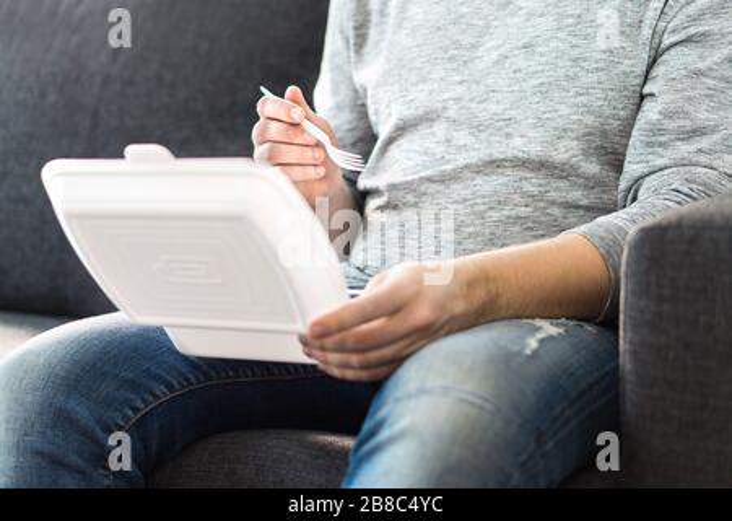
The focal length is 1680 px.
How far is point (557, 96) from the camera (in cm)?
161.1
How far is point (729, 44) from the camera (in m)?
1.537
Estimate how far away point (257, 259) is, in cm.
130.8
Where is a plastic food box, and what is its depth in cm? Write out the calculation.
Location: (199, 249)
Edge pixels: (43, 175), (329, 308)
Size in the image = sqrt((329 - 43)**2 + (308 - 175)**2) = 315 px
True size ~ 25.0 cm
Distance from the camera = focal length * true size / size in the image = 1680 * 25.0 / 315 = 133.3 cm
